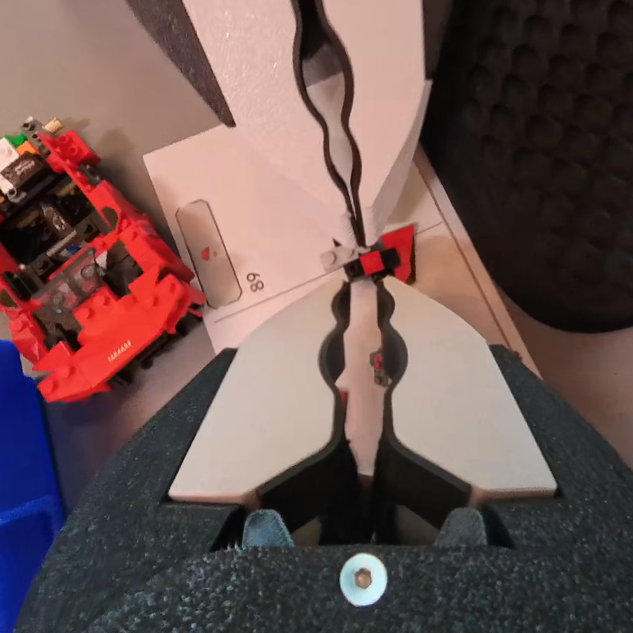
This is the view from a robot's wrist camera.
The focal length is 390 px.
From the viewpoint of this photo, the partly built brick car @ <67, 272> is 6.6 inches away.
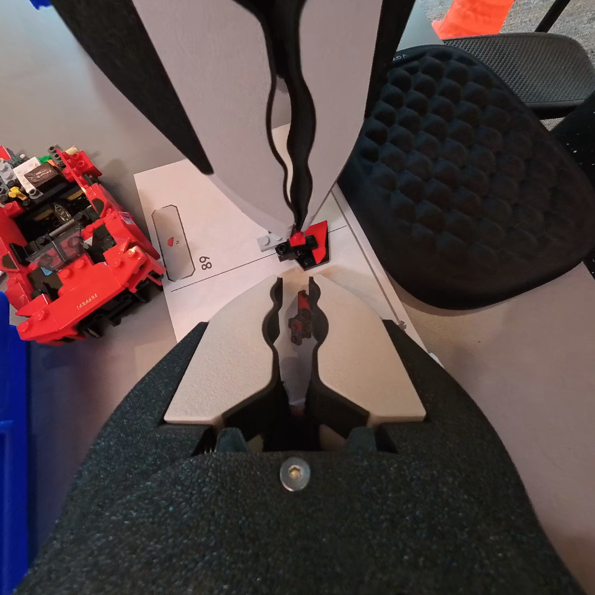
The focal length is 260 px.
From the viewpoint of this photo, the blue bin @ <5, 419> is 4.4 inches away.
